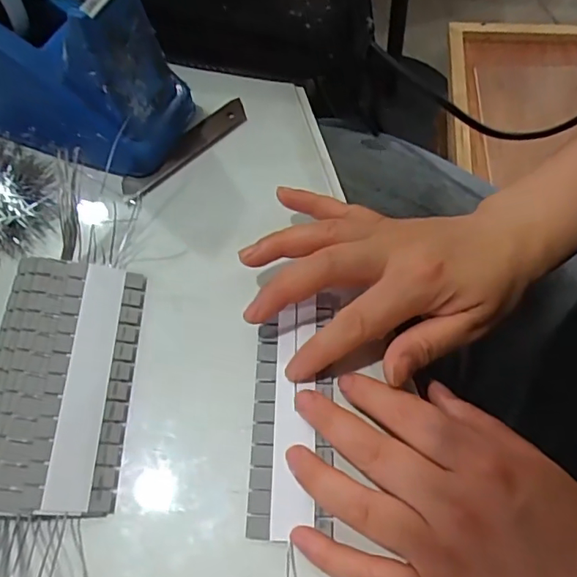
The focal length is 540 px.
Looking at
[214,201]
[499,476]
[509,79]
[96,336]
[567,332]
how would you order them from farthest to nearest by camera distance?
[509,79] → [567,332] → [214,201] → [96,336] → [499,476]

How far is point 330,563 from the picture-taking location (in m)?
0.228

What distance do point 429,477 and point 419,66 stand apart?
1.373 m

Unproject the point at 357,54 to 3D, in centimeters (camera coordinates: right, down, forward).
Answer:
(4.5, -15.1, 35.0)

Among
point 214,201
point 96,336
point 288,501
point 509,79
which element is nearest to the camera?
point 288,501

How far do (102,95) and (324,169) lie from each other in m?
0.140

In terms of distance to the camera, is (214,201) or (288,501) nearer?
(288,501)

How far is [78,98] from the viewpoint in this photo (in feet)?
1.018

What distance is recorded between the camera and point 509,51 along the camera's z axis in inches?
32.85

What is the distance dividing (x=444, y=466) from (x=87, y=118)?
0.889 ft

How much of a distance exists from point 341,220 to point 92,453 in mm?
172

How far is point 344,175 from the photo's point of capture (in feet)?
1.274

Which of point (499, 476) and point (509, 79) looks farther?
point (509, 79)

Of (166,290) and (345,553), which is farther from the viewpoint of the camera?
(166,290)

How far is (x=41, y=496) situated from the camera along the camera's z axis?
0.812 feet

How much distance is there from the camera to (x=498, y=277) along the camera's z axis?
0.269 meters

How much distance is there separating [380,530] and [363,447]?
3.5 centimetres

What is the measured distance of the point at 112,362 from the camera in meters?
0.283

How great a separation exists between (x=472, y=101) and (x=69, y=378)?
72.4 centimetres

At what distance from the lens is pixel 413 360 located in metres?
0.256

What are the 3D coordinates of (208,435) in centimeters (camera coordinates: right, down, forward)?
(-4.0, 7.3, 26.9)

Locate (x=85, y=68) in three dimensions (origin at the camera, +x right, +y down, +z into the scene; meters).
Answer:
(-0.108, -0.117, 0.288)

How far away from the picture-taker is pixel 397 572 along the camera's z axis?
220 mm
